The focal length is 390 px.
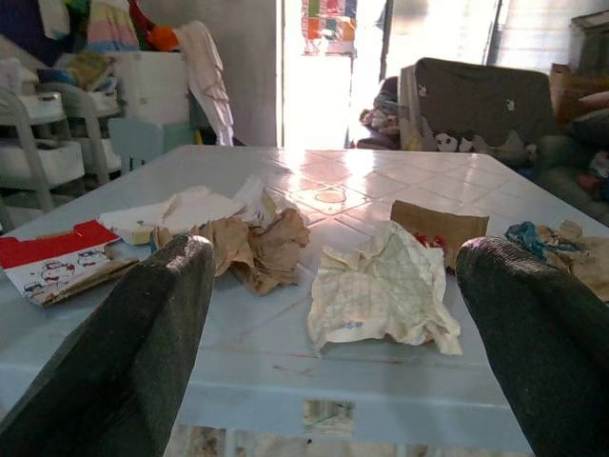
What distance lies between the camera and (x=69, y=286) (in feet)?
1.020

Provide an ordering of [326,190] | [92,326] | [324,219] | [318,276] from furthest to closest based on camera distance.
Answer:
[326,190]
[324,219]
[318,276]
[92,326]

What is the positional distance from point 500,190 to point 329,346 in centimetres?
53.5

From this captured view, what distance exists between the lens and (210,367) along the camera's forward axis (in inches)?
9.75

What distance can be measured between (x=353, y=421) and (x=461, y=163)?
2.496 ft

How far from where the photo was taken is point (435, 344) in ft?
0.899

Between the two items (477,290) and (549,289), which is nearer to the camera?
(549,289)

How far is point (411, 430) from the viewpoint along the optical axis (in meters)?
0.224

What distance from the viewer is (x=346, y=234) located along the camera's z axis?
1.530 ft

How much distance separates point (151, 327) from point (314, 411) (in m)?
0.197

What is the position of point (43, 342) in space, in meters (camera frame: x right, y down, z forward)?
(-0.181, 0.082, 0.269)

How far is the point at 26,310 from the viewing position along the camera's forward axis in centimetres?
30.1

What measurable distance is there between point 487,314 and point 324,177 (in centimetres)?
64.3

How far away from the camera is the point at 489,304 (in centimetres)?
8.6

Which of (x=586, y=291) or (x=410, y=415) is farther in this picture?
(x=410, y=415)

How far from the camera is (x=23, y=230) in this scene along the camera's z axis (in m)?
0.446

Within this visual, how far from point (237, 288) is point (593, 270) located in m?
0.309

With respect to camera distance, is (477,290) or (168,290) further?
(477,290)

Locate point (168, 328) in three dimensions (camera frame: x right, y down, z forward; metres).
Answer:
(-0.024, 0.019, 0.069)

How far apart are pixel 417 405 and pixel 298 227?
21.0 centimetres

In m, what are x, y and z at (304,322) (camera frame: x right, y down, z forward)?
(0.001, 0.073, 0.285)

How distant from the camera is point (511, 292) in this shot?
78 mm

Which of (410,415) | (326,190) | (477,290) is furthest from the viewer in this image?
(326,190)
